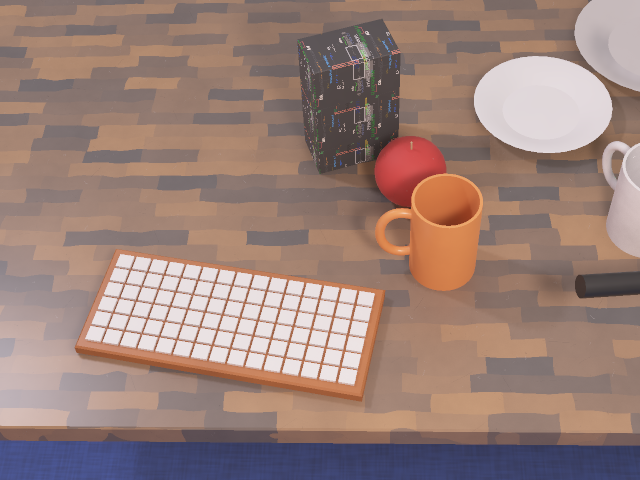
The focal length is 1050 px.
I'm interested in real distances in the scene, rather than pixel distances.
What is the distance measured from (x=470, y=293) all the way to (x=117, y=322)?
37.2 centimetres

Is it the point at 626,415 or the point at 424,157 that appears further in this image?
the point at 424,157

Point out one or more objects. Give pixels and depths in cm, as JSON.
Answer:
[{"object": "box", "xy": [349, 94], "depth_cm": 114.0}, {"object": "plate", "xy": [543, 104], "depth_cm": 127.4}]

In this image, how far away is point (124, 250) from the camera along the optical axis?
3.778 ft

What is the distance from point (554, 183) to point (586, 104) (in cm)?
12.8

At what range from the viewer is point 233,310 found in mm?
1092

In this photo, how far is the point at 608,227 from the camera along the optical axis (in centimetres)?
114.9

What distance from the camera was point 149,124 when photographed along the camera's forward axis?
4.225 ft

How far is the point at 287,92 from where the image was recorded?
131.2cm

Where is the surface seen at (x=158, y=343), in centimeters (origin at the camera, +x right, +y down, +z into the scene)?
(-16.5, 10.6, 107.1)

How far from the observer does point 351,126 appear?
46.44 inches

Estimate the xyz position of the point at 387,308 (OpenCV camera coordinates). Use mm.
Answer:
(71, 72, 1106)

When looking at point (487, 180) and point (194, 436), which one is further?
point (487, 180)

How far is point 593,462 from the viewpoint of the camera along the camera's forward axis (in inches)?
68.05

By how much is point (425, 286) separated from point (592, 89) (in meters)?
0.352

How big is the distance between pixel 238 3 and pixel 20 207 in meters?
0.423

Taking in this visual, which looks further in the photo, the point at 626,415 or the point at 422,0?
the point at 422,0

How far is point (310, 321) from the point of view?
1.080 meters
